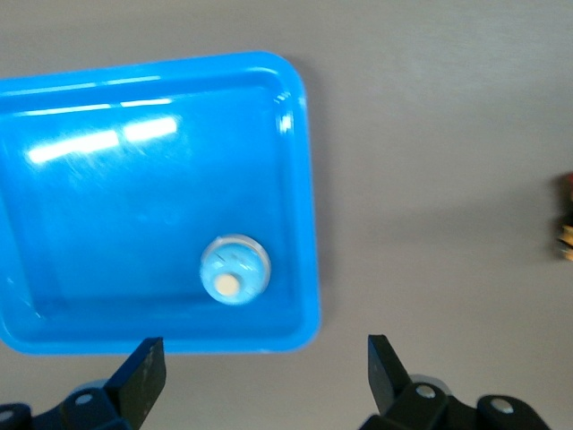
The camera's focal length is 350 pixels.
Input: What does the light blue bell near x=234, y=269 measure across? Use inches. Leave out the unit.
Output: 2.5
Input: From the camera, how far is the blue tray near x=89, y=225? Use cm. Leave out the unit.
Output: 33.9
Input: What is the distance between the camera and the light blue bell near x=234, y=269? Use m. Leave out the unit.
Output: 0.298
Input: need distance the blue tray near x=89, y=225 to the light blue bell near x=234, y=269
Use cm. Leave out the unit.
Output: 15.9
